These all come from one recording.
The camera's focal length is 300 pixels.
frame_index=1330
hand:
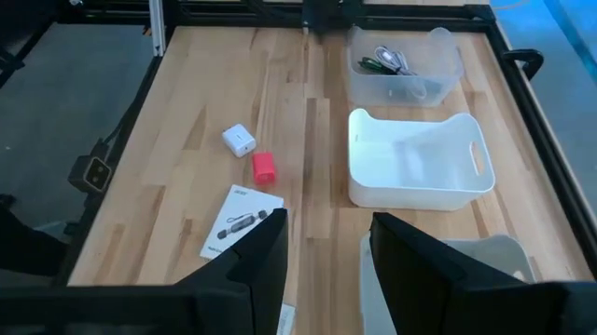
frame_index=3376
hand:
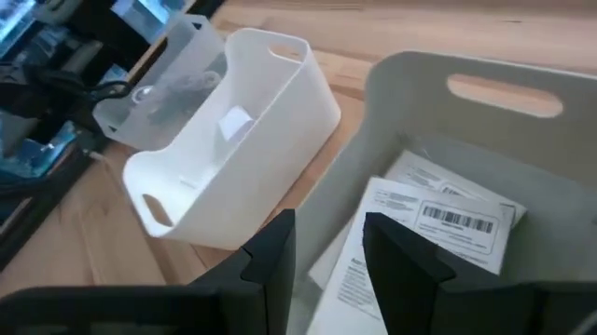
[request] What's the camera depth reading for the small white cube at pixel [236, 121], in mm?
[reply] Approximately 323 millimeters.
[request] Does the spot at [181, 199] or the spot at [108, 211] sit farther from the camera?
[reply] That's the spot at [108, 211].
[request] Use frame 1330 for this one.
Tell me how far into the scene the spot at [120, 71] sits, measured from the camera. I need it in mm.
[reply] 1853 millimeters.
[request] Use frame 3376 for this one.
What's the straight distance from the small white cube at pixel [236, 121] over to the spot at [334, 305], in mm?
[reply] Roughly 216 millimeters in a straight line.
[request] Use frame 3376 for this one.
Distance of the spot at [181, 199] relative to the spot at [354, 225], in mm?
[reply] Looks like 221 millimeters.
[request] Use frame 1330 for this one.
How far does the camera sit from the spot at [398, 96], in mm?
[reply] The camera is 552 millimeters from the spot at [398, 96].
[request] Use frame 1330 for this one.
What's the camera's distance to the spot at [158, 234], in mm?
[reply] Roughly 440 millimeters from the viewpoint.
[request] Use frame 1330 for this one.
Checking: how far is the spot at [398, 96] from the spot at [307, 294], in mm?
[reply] Just about 376 millimeters.
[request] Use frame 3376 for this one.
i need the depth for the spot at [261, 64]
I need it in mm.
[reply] It's roughly 329 millimeters from the lens.
